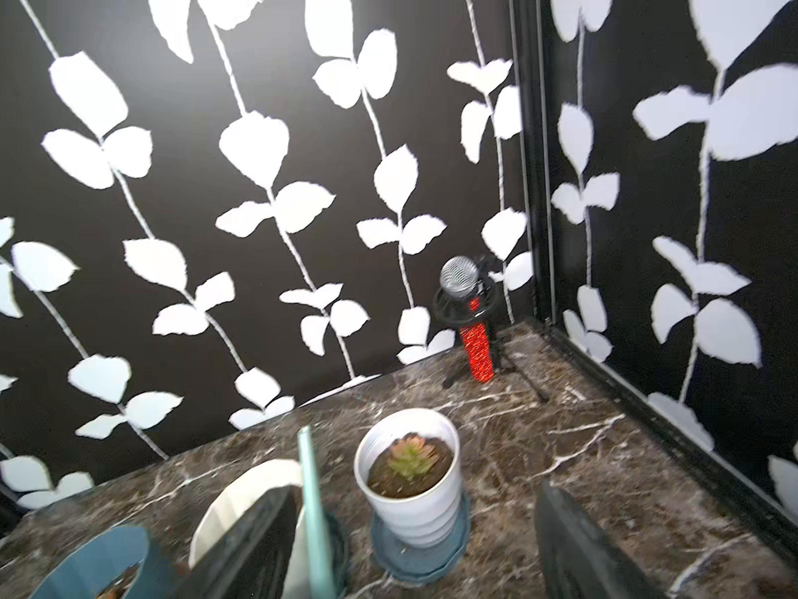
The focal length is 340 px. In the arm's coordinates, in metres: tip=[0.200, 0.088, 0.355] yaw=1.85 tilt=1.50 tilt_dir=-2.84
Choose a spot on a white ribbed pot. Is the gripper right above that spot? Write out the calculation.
White ribbed pot: at (419, 518)
Where the gripper would land: below the image
Gap right in the image ≈ -0.067 m
Gap up in the image ≈ 0.154 m
Image right, in the arm's axes = (cos(yaw), sin(yaw)) = (cos(1.85), sin(1.85)) = (-0.276, 0.961)
Image up, in the arm's axes = (-sin(yaw), cos(yaw)) = (-0.961, -0.276)
Move = gap right × image right + gap up × image up = -0.067 × (-0.276, 0.961) + 0.154 × (-0.961, -0.276) = (-0.130, -0.107) m
Target = tip + move = (0.200, 0.088) + (-0.130, -0.107) = (0.070, -0.019) m
Length of the move = √((-0.130)² + (-0.107)²) = 0.168 m
Lined up (within 0.02 m)? 0.168 ≥ 0.02, so no
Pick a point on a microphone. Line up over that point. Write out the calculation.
Microphone: at (462, 285)
Where the gripper would land: below the image
Gap right in the image ≈ 0.035 m
Gap up in the image ≈ 0.356 m
Image right, in the arm's axes = (cos(yaw), sin(yaw)) = (cos(1.85), sin(1.85)) = (-0.276, 0.961)
Image up, in the arm's axes = (-sin(yaw), cos(yaw)) = (-0.961, -0.276)
Move = gap right × image right + gap up × image up = 0.035 × (-0.276, 0.961) + 0.356 × (-0.961, -0.276) = (-0.352, -0.065) m
Target = tip + move = (0.200, 0.088) + (-0.352, -0.065) = (-0.152, 0.023) m
Length of the move = √((-0.352)² + (-0.065)²) = 0.358 m
Already lined up (within 0.02 m)? 0.358 ≥ 0.02, so no
